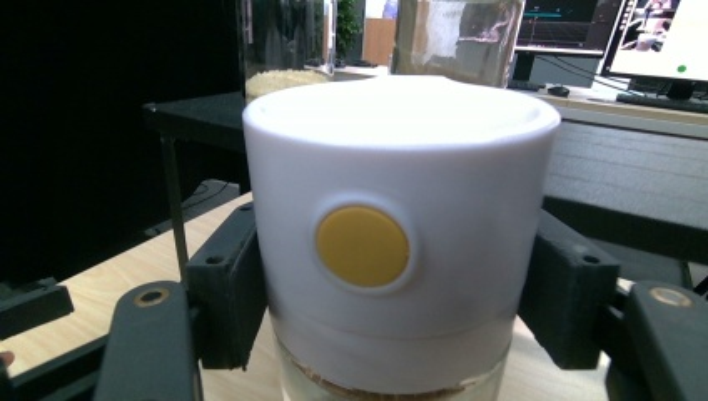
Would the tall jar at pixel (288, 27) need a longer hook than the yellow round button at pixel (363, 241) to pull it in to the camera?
yes

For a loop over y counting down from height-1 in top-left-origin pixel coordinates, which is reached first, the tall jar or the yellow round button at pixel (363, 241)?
the yellow round button

